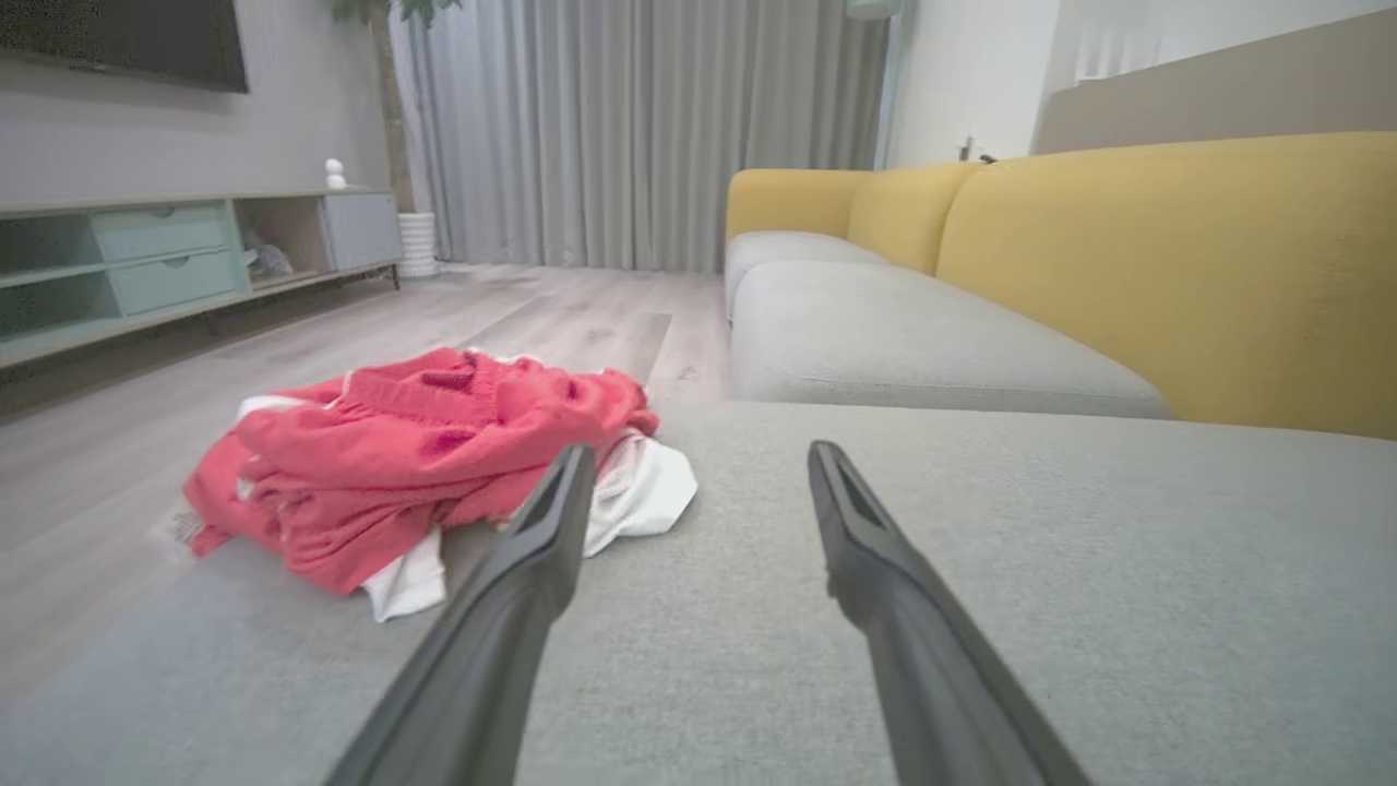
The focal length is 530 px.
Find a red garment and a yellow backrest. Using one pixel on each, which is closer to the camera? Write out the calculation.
Red garment: pixel (419, 443), depth ≈ 23.4 cm
Yellow backrest: pixel (1201, 252), depth ≈ 72.3 cm
Compare the depths: 23.4 < 72.3
Answer: red garment
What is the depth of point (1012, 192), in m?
1.242
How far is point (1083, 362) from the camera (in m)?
0.742
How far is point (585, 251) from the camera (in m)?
3.726
